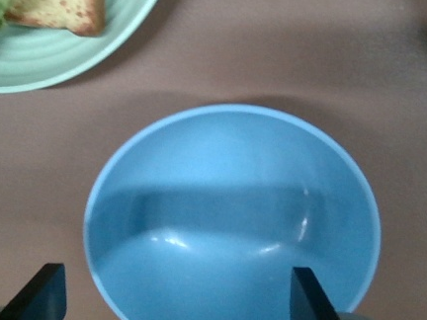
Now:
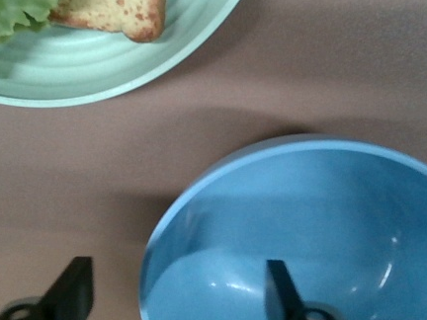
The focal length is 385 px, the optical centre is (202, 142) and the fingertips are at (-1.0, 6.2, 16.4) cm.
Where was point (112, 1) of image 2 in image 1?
[56, 2]
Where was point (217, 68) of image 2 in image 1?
[153, 56]
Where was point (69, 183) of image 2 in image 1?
[34, 164]
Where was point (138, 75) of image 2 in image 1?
[81, 63]
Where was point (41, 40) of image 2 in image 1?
[5, 39]
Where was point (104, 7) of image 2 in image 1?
[50, 7]
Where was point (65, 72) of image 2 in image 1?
[26, 64]
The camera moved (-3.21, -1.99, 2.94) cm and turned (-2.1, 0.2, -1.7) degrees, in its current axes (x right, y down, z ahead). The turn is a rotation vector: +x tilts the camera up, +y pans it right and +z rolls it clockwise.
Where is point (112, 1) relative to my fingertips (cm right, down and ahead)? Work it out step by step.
Match in image 1: (56, 2)
Lens distortion: small
With the camera's turn undone = (56, 2) rotated by (2.1, -0.2, 1.7) degrees = (57, -19)
Disparity in x = 57 - 112 = -55 px
Pixels from centre = 57 - 202 = -145 px
Depth = (focal length × move right - pixels from centre × move ahead) / disparity = (385 × (-3.21) - (-145) × 2.94) / (-55) = (-1235.85 - (-426.3)) / (-55) = -809.55 / (-55) = 14.7 cm
Right of the camera = (x - centre x) × depth / focal length = (112 - 202) × 14.7 / 385 = -3.4 cm
Down from the camera = (y - centre y) × depth / focal length = (1 - 142) × 14.7 / 385 = -5.4 cm
From the fingertips = (right, down, depth) - fingertips = (-3.4, -5.4, 14.7) - (-1.0, 6.2, 16.4) = (-2.4, -11.6, -1.7) cm
Is that point where the fingertips would close? no
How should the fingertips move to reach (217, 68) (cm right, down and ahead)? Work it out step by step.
Match in image 1: (153, 56)
Lens distortion: small
With the camera's turn undone = (153, 56) rotated by (2.1, -0.2, 1.7) degrees = (154, 40)
Disparity in x = 154 - 217 = -63 px
Pixels from centre = 154 - 202 = -48 px
Depth = (focal length × move right - pixels from centre × move ahead) / disparity = (385 × (-3.21) - (-48) × 2.94) / (-63) = (-1235.85 - (-141.12)) / (-63) = -1094.73 / (-63) = 17.4 cm
Right of the camera = (x - centre x) × depth / focal length = (217 - 202) × 17.4 / 385 = 0.7 cm
Down from the camera = (y - centre y) × depth / focal length = (68 - 142) × 17.4 / 385 = -3.3 cm
From the fingertips = (right, down, depth) - fingertips = (0.7, -3.3, 17.4) - (-1.0, 6.2, 16.4) = (1.7, -9.5, 1.0) cm
Is that point where the fingertips would close? no
